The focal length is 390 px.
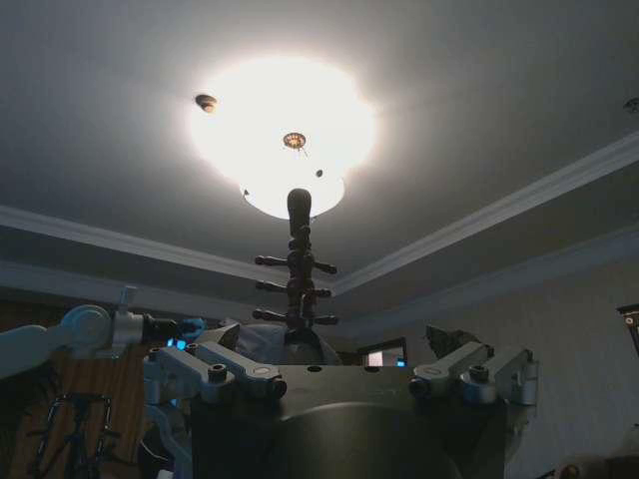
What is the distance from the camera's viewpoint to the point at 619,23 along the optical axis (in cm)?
168.5

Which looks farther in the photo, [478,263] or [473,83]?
[478,263]

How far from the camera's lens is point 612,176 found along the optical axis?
96.51 inches

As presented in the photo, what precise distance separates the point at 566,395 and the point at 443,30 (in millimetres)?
3054

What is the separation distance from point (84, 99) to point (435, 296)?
3.917m

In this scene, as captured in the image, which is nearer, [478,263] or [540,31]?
[540,31]

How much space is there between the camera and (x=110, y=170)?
8.755 ft

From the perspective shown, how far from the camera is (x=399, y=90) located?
2.029m

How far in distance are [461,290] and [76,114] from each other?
3.857 m

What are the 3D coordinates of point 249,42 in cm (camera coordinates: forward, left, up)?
(179.3, 30.2, 92.5)

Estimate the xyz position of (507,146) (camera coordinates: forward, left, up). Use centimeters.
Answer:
(240.6, -119.6, 59.9)

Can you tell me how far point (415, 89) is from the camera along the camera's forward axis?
202.8 cm

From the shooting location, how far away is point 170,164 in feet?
8.553

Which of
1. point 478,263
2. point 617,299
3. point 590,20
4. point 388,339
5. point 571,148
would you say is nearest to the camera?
point 590,20

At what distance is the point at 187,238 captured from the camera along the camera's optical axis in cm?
358.3

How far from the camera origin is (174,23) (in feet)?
5.615

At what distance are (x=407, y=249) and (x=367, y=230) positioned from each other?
55.7 centimetres

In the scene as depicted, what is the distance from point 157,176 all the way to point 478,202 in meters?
2.381

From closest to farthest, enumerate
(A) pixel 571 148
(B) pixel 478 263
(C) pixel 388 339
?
(A) pixel 571 148 → (B) pixel 478 263 → (C) pixel 388 339

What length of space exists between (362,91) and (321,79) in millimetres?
227

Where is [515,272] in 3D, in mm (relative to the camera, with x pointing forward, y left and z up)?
(3818, -1974, -298)

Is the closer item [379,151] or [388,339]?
[379,151]

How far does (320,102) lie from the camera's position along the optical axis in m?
2.111
